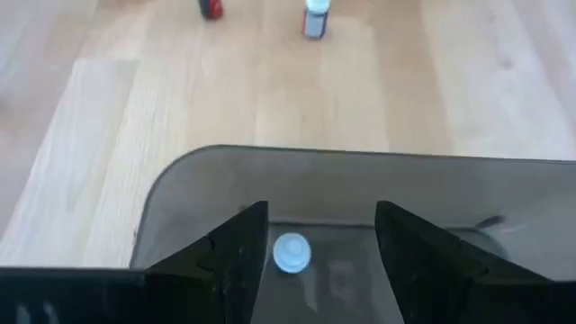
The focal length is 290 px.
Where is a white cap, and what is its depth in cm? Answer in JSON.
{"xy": [291, 254], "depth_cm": 13.3}
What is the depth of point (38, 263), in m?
0.16
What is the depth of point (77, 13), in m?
0.24
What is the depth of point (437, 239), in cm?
7.4
